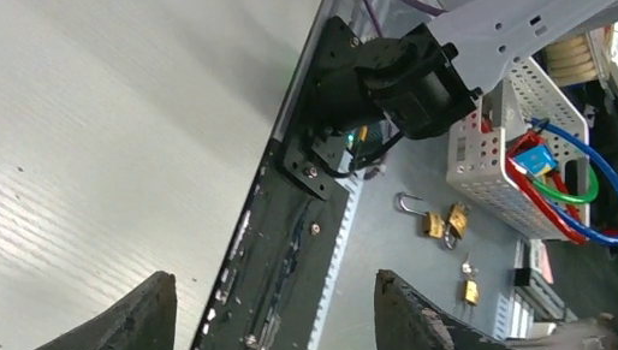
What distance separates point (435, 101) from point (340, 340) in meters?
0.244

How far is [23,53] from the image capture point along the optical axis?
0.334m

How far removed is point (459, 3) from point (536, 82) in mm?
162

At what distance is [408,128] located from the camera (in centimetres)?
46.0

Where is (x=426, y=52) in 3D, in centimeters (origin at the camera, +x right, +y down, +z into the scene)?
(9.3, -9.7, 42.7)

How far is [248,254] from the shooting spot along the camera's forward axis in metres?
0.441

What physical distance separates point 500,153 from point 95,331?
2.007ft

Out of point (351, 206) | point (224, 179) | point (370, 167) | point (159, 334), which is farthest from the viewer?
point (370, 167)

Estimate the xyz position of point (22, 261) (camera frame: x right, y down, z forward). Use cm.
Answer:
(-17.9, 5.4, 31.1)

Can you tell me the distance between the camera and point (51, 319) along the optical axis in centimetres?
31.7

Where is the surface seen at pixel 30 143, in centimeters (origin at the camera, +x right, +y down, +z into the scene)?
(-18.0, -2.0, 32.8)

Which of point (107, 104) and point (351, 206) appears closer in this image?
point (107, 104)

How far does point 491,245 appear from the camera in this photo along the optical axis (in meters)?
0.762

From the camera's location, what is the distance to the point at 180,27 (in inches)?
17.03

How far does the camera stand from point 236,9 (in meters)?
0.481

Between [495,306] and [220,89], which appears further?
[495,306]

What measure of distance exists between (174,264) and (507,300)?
569mm

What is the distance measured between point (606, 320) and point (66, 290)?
1.000ft

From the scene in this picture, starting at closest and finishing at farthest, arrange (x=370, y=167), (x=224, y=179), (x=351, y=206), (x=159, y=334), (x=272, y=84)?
(x=159, y=334) → (x=224, y=179) → (x=272, y=84) → (x=351, y=206) → (x=370, y=167)

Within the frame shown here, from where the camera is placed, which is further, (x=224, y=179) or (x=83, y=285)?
(x=224, y=179)

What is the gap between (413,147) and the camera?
2.143 ft

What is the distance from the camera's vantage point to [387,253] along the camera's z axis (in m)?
0.583

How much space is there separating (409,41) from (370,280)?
251 mm
